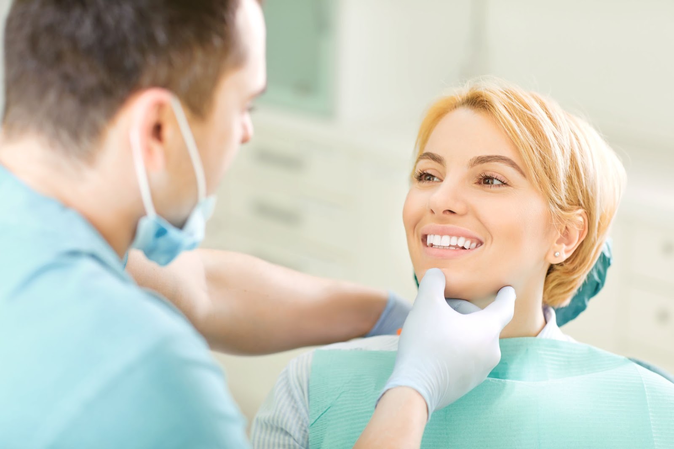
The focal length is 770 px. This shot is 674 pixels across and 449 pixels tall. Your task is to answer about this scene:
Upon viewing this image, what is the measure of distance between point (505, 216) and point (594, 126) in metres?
1.99

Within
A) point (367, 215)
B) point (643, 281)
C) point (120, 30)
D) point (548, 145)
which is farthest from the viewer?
point (367, 215)

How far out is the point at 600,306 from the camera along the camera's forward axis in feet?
8.66

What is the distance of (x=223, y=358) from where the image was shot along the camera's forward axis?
3.07 meters

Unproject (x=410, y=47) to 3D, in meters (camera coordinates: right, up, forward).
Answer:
(0.33, 0.79, 3.43)

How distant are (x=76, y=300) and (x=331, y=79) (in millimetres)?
2535

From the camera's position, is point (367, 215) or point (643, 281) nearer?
point (643, 281)

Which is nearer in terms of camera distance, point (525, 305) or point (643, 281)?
point (525, 305)

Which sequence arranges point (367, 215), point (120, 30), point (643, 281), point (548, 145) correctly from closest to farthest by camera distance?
point (120, 30) → point (548, 145) → point (643, 281) → point (367, 215)

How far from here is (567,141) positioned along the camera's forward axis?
143 centimetres

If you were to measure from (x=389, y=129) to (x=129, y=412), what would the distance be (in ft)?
8.33

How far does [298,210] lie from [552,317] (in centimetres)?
191

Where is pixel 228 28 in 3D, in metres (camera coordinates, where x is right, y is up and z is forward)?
(-0.13, 0.23, 0.91)

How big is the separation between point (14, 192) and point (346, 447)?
714 mm

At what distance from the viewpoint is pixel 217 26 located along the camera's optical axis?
2.95 ft

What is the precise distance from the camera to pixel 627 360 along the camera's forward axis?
4.58ft

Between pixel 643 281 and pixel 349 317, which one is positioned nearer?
pixel 349 317

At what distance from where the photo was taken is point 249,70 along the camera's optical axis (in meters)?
0.96

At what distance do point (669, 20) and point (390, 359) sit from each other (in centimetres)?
217

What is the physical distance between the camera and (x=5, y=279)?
0.83 metres

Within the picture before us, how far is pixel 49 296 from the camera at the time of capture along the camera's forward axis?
0.81 meters

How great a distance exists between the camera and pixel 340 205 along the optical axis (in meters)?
3.17

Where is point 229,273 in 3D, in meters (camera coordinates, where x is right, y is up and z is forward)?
(-0.21, -0.10, 1.53)
